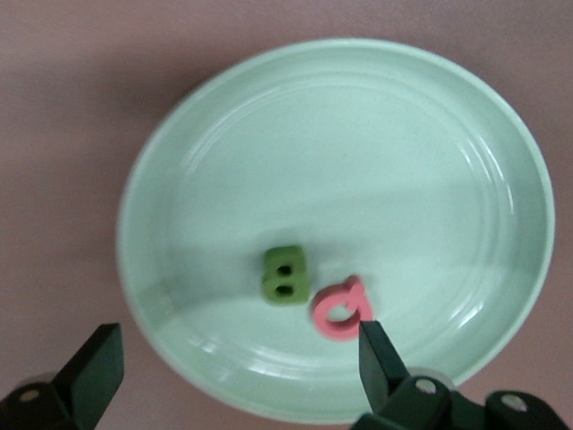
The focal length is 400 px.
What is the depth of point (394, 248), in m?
0.209
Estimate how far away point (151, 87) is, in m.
0.187
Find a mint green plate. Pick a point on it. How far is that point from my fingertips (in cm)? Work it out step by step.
Where the fingertips would meet: pixel (240, 328), depth ≈ 16.4 cm
Mint green plate: pixel (244, 86), depth ≈ 17.1 cm
Ahead = object depth - fingertip depth = 17.1 - 16.4 = 0.7 cm
Right of the fingertips ≈ 0.1 cm
Down from the fingertips ≈ -10.1 cm
Total distance = sqrt(ahead^2 + right^2 + down^2) = sqrt(0.7^2 + 0.1^2 + (-10.1)^2) = 10.1 cm
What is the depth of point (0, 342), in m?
0.240
